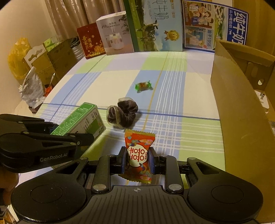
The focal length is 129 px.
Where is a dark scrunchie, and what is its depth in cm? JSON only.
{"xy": [122, 113], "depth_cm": 24.4}
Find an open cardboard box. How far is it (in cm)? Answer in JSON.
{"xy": [240, 112], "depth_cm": 13.6}
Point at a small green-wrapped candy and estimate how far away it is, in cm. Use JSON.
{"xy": [143, 86], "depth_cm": 32.6}
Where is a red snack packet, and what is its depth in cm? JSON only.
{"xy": [139, 155], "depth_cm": 13.6}
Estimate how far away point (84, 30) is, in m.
0.44
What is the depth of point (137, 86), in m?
0.33
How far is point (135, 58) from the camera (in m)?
0.46
